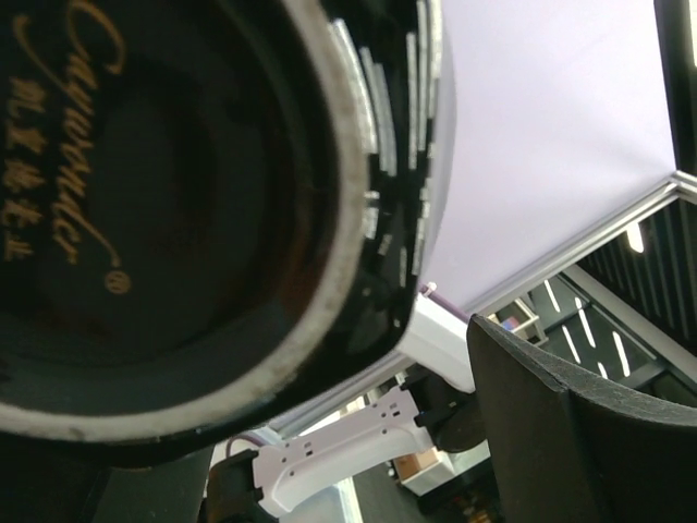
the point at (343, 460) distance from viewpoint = 45.3 cm.
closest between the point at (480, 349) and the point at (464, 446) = The point at (480, 349).
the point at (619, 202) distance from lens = 77.2 cm.
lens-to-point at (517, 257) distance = 78.9 cm.
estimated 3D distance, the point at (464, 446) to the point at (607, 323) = 393.6 cm.
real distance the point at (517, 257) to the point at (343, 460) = 51.2 cm.
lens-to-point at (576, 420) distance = 7.3 cm.
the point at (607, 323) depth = 374.4 cm.
